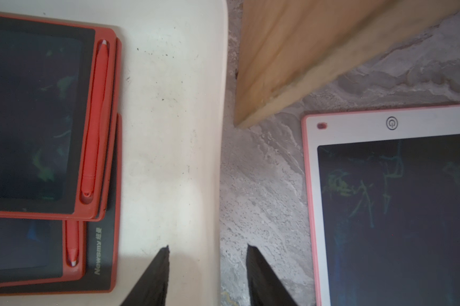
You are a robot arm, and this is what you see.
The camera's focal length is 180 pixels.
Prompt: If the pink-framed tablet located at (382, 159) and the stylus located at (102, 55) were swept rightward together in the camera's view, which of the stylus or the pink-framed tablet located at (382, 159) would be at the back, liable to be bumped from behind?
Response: The stylus

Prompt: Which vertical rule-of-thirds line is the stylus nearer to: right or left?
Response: Left

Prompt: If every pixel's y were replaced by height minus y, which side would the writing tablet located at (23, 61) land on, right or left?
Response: Left

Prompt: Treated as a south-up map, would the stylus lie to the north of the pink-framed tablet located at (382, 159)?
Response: No

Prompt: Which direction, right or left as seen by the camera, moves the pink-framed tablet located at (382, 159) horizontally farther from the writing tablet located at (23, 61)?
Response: Right

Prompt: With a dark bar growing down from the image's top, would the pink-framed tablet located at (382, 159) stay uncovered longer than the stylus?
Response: Yes

